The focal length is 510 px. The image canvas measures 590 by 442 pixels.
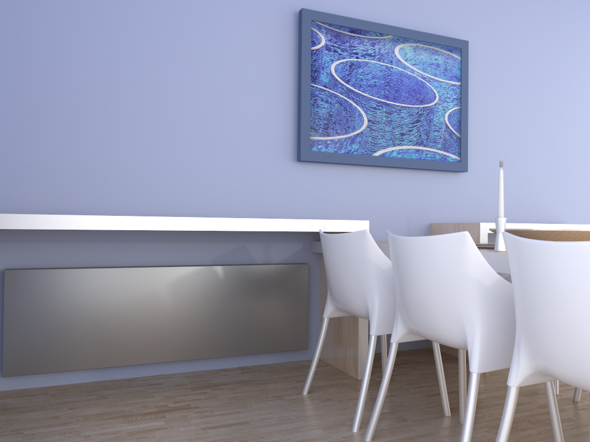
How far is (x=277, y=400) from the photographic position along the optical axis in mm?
2356

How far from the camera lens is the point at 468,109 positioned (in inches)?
138

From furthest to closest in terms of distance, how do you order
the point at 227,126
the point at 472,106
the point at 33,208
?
the point at 472,106 > the point at 227,126 > the point at 33,208

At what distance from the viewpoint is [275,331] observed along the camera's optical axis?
292 centimetres

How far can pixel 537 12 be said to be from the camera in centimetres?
387

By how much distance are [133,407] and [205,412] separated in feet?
1.08

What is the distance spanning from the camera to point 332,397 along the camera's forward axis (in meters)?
2.40

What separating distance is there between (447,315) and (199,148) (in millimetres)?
1728

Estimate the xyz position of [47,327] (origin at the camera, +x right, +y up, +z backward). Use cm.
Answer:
(-119, -51, -245)

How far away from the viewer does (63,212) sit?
256cm

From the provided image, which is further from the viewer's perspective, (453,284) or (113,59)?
(113,59)

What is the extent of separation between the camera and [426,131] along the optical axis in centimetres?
336

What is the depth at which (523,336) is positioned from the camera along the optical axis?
1371 mm

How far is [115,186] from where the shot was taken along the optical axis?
105 inches

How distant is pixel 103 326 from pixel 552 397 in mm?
2003

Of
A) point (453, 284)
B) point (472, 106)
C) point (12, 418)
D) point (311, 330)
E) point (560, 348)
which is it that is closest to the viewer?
point (560, 348)

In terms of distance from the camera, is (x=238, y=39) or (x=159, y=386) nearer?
(x=159, y=386)

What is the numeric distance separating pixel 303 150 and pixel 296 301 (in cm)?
88

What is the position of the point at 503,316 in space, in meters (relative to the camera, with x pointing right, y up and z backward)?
(0.64, -0.29, -1.58)

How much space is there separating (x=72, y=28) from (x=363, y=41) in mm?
1667

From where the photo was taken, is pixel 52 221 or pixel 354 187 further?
pixel 354 187

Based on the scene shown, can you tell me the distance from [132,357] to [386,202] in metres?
1.78

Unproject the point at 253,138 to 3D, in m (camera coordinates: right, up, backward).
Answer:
(-0.24, 0.48, -2.96)
